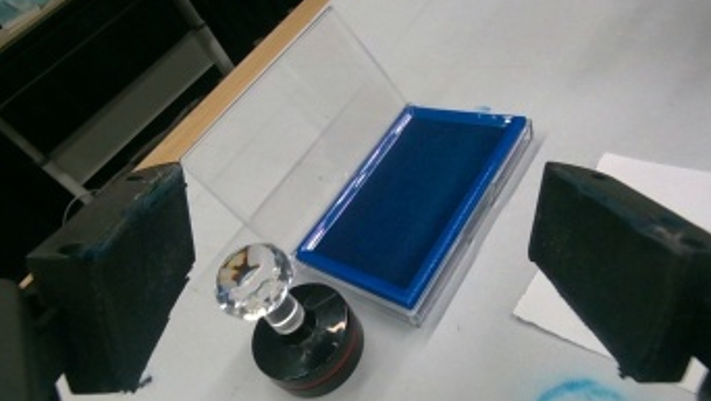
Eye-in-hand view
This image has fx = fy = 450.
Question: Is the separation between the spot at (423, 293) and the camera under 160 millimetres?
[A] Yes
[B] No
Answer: B

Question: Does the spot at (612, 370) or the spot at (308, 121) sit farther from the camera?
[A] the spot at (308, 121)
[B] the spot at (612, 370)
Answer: A

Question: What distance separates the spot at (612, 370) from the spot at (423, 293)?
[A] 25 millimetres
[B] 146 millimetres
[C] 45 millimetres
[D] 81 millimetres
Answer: D

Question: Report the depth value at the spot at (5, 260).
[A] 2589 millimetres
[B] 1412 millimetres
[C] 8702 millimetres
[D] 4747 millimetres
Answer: B

